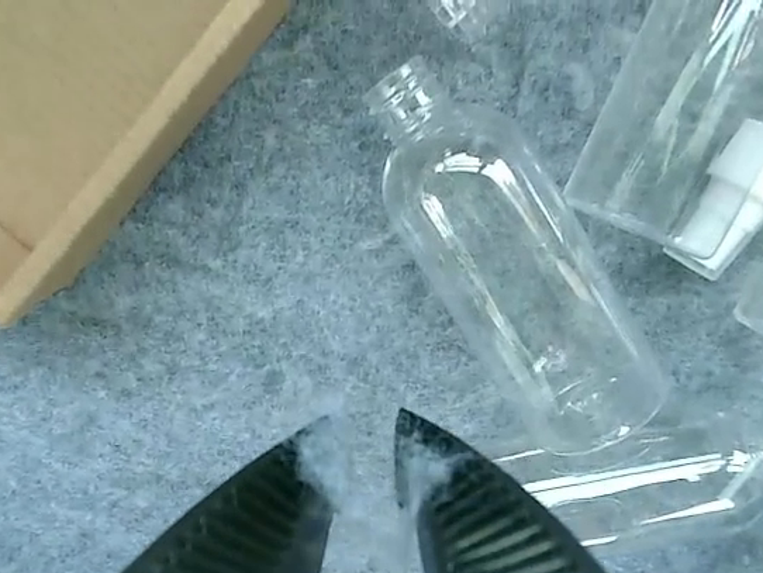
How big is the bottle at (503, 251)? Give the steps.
Real size ≈ 13.7 cm
Edge pixels: (392, 74), (621, 438)
Apparent size = √((621 − 392)² + (438 − 74)²) = 430 px
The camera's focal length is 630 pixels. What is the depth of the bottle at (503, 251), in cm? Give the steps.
Distance = focal length × real size ÷ apparent size = 630 × 13.7 ÷ 430 = 20.1 cm
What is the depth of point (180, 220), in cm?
19.1
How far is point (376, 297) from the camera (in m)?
0.198
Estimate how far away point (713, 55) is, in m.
0.174
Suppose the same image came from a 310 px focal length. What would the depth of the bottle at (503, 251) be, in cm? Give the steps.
Distance = focal length × real size ÷ apparent size = 310 × 13.7 ÷ 430 = 9.9 cm
